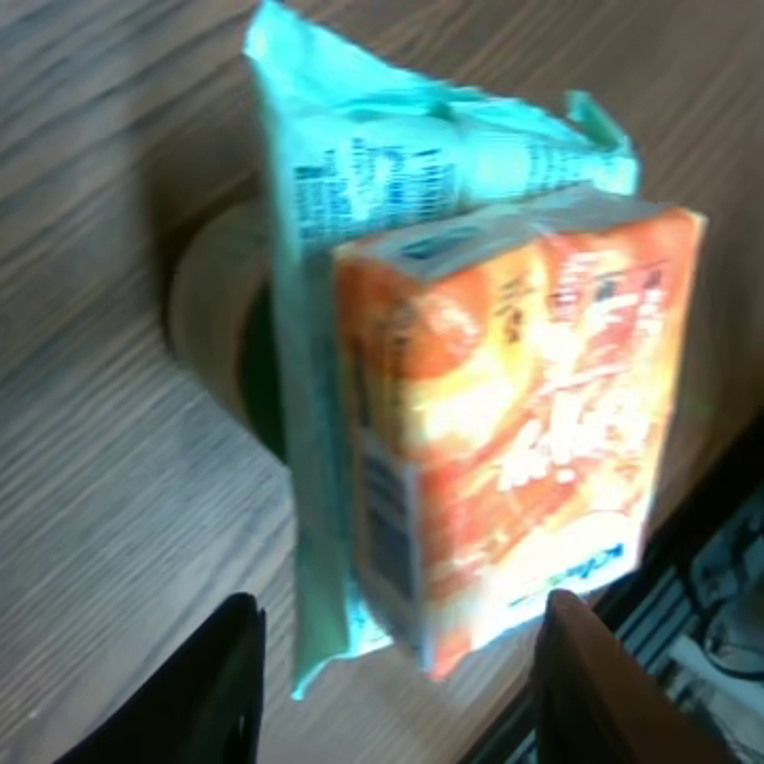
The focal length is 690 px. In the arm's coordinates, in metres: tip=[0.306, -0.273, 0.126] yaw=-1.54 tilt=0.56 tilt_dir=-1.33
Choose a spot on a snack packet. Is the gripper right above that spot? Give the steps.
Snack packet: at (493, 427)
Where the gripper would land: (145, 362)
Offset right in the picture ≈ 0.021 m
Offset up in the picture ≈ 0.023 m (measured in the arm's xy plane; from this camera angle, the point appears below the landing spot)
Picture right, in the arm's axes = (cos(yaw), sin(yaw)) = (cos(-1.54), sin(-1.54)) = (0.031, -1.000)
Picture up, in the arm's axes = (-sin(yaw), cos(yaw)) = (1.000, 0.031)
Move = offset right * picture right + offset up * picture up = 0.021 * (0.031, -1.000) + 0.023 * (1.000, 0.031) = (0.024, -0.020) m
Target = tip + move = (0.306, -0.273) + (0.024, -0.020) = (0.330, -0.293) m
Length of the move = sqrt(0.024^2 + (-0.020)^2) = 0.031 m
Lined up (within 0.02 m)? 0.031 >= 0.02, so no
